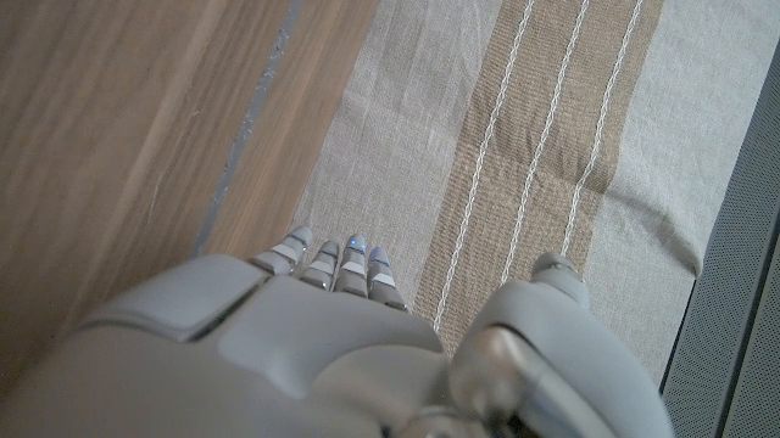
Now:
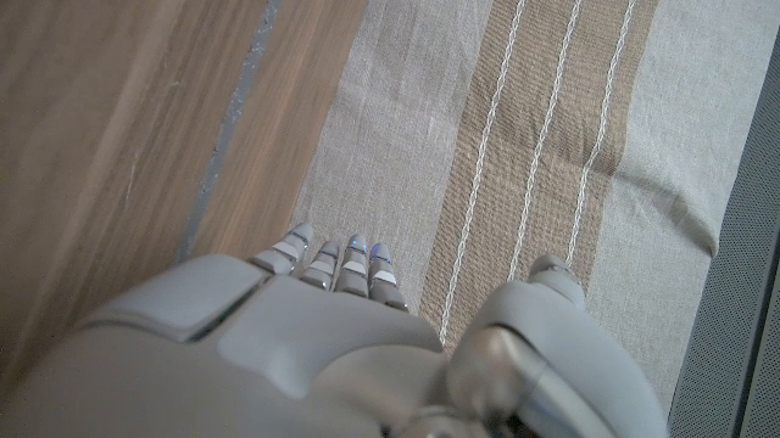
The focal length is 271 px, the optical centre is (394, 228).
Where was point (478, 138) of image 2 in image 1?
[476, 151]
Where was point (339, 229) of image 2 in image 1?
[338, 233]
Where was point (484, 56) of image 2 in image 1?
[485, 73]
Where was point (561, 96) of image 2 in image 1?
[557, 115]
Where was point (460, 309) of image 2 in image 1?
[451, 315]
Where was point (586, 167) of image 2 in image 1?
[579, 184]
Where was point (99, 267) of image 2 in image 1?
[123, 275]
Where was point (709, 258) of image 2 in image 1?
[694, 277]
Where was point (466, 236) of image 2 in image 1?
[460, 246]
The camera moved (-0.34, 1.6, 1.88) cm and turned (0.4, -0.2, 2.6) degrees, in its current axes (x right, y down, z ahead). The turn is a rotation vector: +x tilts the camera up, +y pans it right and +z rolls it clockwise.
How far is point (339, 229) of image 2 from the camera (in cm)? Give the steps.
In image 1: (338, 233)
Lens distortion: small
With the camera's turn undone = (338, 233) rotated by (-0.4, 0.2, -2.6) degrees = (339, 237)
Disparity in y = 237 - 229 = 8 px, too small to triangulate
Estimated depth ~ 47.9 cm
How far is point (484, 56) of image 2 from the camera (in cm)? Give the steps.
In image 1: (485, 73)
Lens distortion: small, but non-square pixels can throw off triangulation
Estimated depth ~ 51.3 cm
